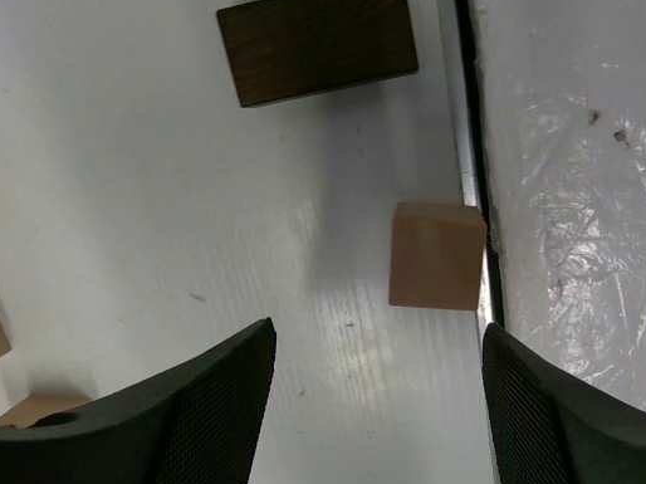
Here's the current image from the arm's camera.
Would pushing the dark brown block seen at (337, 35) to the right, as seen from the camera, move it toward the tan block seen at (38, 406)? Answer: no
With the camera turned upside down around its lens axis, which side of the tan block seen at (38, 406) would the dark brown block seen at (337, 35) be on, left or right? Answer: left
